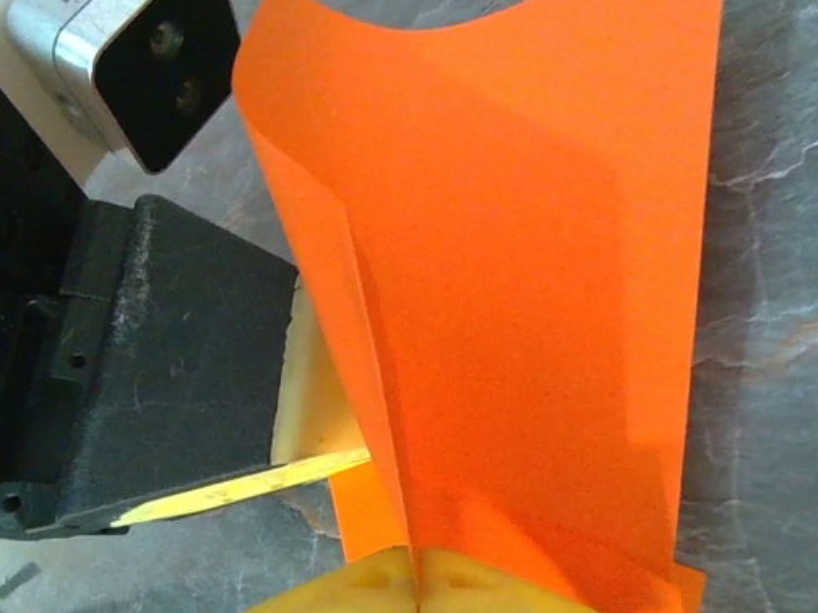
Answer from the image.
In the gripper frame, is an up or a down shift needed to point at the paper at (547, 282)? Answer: In gripper coordinates, the vertical direction toward the paper at (547, 282) is up.
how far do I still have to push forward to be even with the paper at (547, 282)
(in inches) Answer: The paper at (547, 282): 1.8 inches.
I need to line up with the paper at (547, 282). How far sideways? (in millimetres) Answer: 23 millimetres to the right to line up with the paper at (547, 282).
